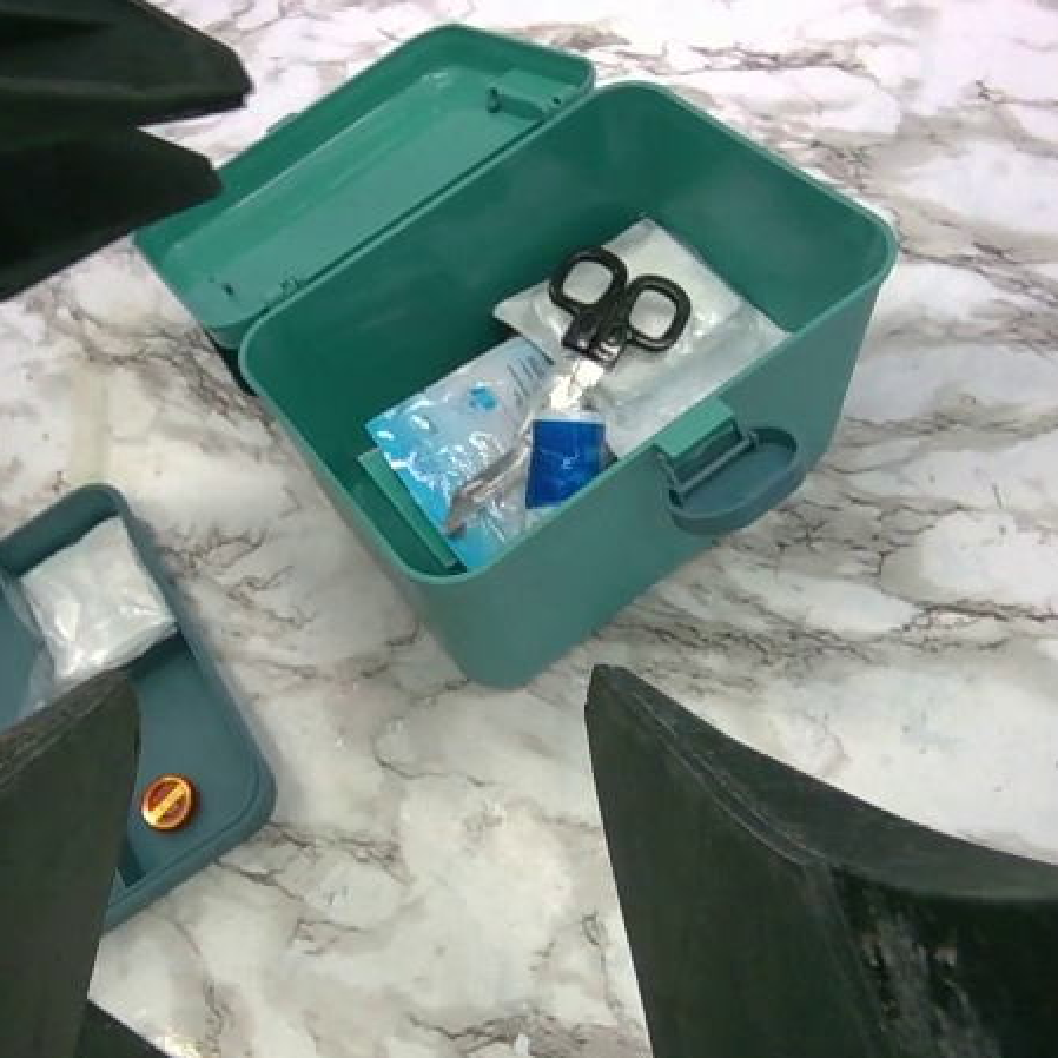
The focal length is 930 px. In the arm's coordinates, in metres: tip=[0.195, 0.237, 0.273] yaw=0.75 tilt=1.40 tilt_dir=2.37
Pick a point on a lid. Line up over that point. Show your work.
Lid: at (425, 116)
Going straight down, the gripper lands at: (548, 934)
Offset right in the image ≈ -0.021 m
Offset up in the image ≈ 0.405 m
Image right, in the arm's axes = (cos(yaw), sin(yaw)) = (cos(0.75), sin(0.75)) = (0.732, 0.682)
Image up, in the arm's axes = (-sin(yaw), cos(yaw)) = (-0.682, 0.732)
Move = offset right × image right + offset up × image up = -0.021 × (0.732, 0.682) + 0.405 × (-0.682, 0.732) = (-0.292, 0.282) m
Target = tip + move = (0.195, 0.237) + (-0.292, 0.282) = (-0.097, 0.519) m
Length of the move = √((-0.292)² + 0.282²) = 0.406 m
Lined up before the move (within 0.02 m)? 0.406 ≥ 0.02, so no
